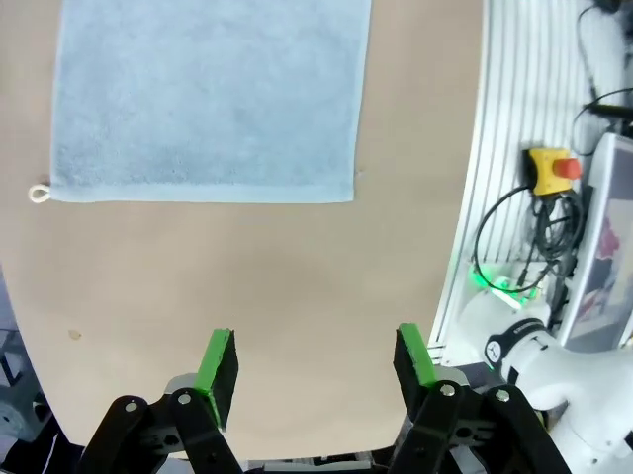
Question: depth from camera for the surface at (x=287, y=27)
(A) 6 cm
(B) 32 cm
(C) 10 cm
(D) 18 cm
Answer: (B)

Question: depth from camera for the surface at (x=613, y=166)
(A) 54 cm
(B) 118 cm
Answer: (A)

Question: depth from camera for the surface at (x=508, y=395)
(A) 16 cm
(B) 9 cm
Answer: (B)

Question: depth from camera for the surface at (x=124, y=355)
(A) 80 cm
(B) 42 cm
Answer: (B)

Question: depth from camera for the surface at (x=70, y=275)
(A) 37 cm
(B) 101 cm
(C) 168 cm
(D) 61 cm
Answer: (A)

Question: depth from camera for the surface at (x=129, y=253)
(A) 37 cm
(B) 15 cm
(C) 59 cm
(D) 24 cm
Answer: (A)

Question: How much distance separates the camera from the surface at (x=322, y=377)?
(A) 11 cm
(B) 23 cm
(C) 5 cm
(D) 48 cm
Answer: (D)

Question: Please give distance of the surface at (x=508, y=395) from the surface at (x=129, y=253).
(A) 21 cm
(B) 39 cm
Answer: (B)

